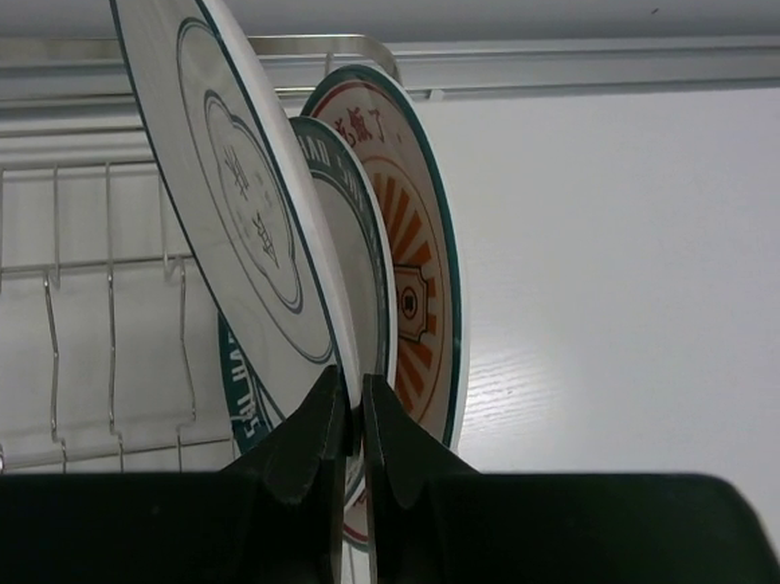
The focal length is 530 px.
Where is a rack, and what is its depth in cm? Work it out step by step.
Pixel: (86, 134)
Edge pixels: (62, 96), (77, 460)
Apparent size = √((77 − 62)² + (460 − 96)²) = 364 px
Real size ≈ 23.2 cm
Distance from the camera = focal length × real size / apparent size = 530 × 23.2 / 364 = 33.8 cm
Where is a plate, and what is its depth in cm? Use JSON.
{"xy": [357, 100], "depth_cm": 20.3}
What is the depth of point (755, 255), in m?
0.403
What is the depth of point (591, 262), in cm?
38.0
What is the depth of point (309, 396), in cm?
12.0
